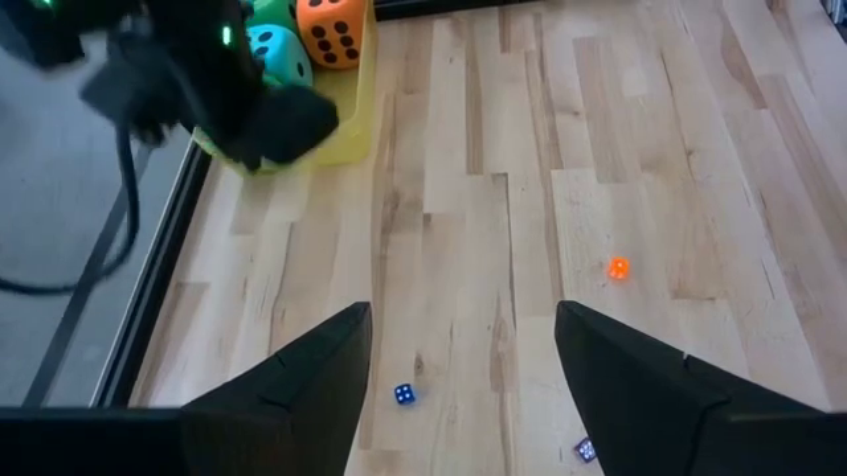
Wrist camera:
Q: If a robot mixed up left and right and fetched what it thought was the right one of the blue small die at 404,394 and the orange small die at 618,266 in this image, which would it bring, the orange small die at 618,266 or the blue small die at 404,394?
A: The blue small die.
Q: After swapping the positions of the orange small die at 618,266 and the blue small die at 404,394 in an editor, which side of the orange small die at 618,266 is the blue small die at 404,394 on, right or left?
A: Right.
